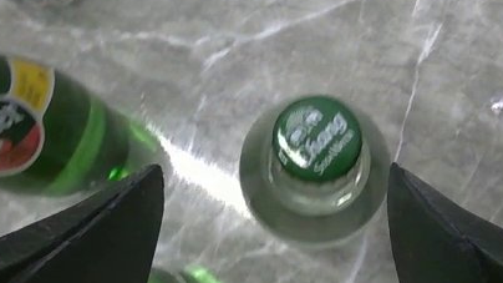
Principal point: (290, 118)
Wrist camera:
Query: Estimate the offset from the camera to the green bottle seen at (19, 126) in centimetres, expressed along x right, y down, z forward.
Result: (-11.3, 0.3, 20.4)
